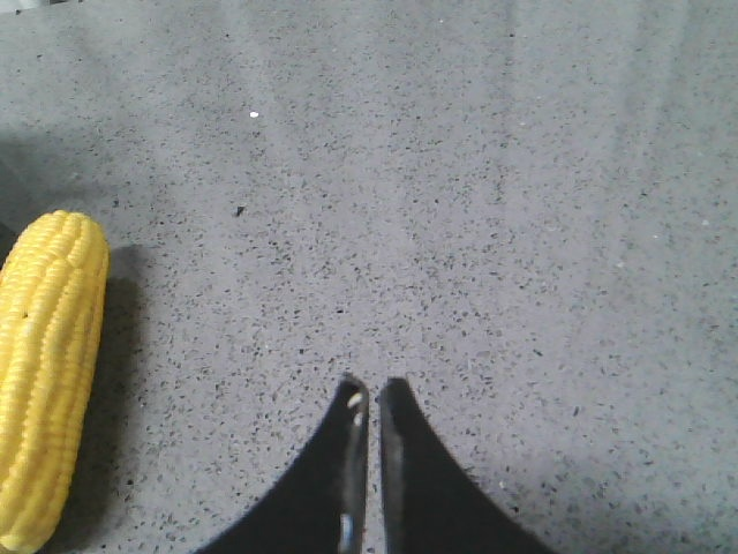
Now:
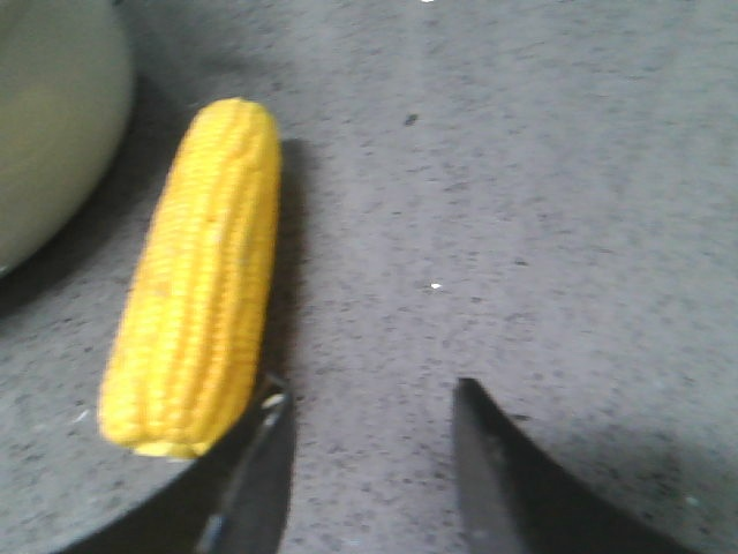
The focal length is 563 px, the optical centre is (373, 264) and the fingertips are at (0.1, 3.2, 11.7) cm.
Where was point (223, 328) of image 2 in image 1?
[31, 415]
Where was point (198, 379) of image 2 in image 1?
[3, 466]
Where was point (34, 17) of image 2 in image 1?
out of view
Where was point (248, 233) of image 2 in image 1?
[64, 324]
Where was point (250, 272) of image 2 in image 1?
[66, 360]
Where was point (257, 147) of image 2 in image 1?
[77, 248]
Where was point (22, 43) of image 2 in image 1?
out of view
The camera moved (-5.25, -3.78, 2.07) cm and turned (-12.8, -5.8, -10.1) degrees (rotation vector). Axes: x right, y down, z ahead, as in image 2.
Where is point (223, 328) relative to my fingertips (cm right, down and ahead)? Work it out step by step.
Match in image 1: (31, 415)
Lens distortion: small
With the camera's turn undone = (31, 415) rotated by (12.8, 5.8, 10.1) degrees = (102, 230)
Parallax in x = 102 − 223 = -121 px
Pixels from centre = 102 − 373 = -271 px
Depth = (focal length × move right − pixels from centre × move ahead) / parallax = (563 × (-5.25) − (-271) × 2.07) / (-121) = (-2955.75 − (-560.97)) / (-121) = -2394.78 / (-121) = 19.8 cm
Right of the camera = (x − centre x) × depth / focal length = (223 − 373) × 19.8 / 563 = -5.3 cm
Down from the camera = (y − centre y) × depth / focal length = (328 − 264) × 19.8 / 563 = 2.3 cm
Offset = (right, down, depth) − fingertips = (-5.3, 2.3, 19.8) − (0.1, 3.2, 11.7) = (-5.4, -0.9, 8.1) cm
If I closed now, would that point be between the fingertips? no
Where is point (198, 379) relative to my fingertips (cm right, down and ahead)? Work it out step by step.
Match in image 1: (3, 466)
Lens distortion: small
With the camera's turn undone = (3, 466) rotated by (12.8, 5.8, 10.1) degrees = (76, 270)
Parallax in x = 76 − 198 = -122 px
Pixels from centre = 76 − 373 = -297 px
Depth = (focal length × move right − pixels from centre × move ahead) / parallax = (563 × (-5.25) − (-297) × 2.07) / (-122) = (-2955.75 − (-614.79)) / (-122) = -2340.96 / (-122) = 19.2 cm
Right of the camera = (x − centre x) × depth / focal length = (198 − 373) × 19.2 / 563 = -6.0 cm
Down from the camera = (y − centre y) × depth / focal length = (379 − 264) × 19.2 / 563 = 3.9 cm
Offset = (right, down, depth) − fingertips = (-6.0, 3.9, 19.2) − (0.1, 3.2, 11.7) = (-6.1, 0.7, 7.5) cm
If I closed now, would that point be between the fingertips? no
